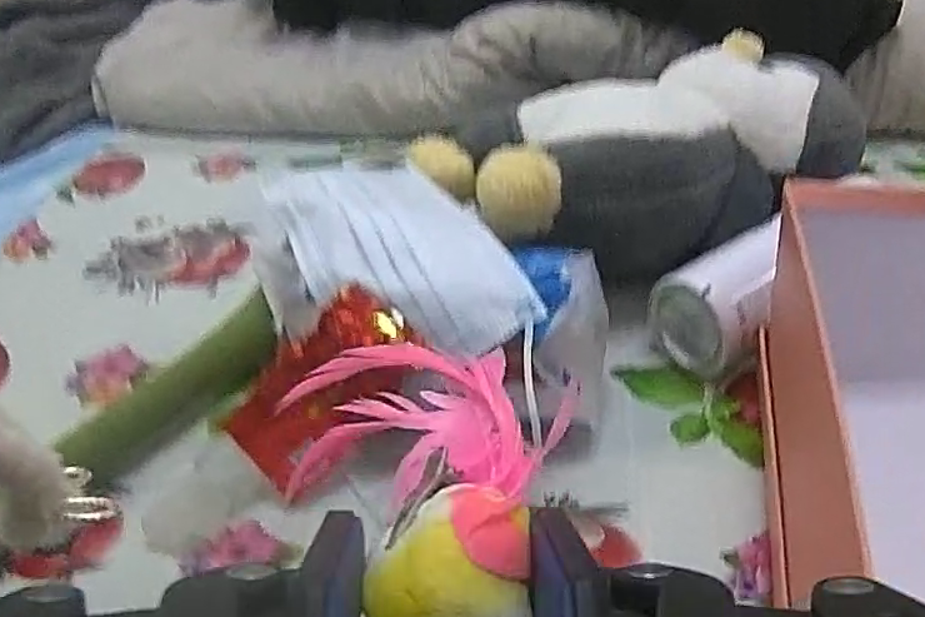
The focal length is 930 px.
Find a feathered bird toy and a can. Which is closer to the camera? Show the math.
Feathered bird toy: at (448, 577), depth ≈ 12.9 cm
Can: at (705, 312), depth ≈ 47.9 cm
Depths: 12.9 < 47.9
Closer: feathered bird toy
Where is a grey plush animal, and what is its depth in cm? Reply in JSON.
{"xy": [649, 177], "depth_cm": 50.5}
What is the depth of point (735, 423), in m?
0.472
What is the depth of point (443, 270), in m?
0.437
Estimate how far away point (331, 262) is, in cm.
46.2
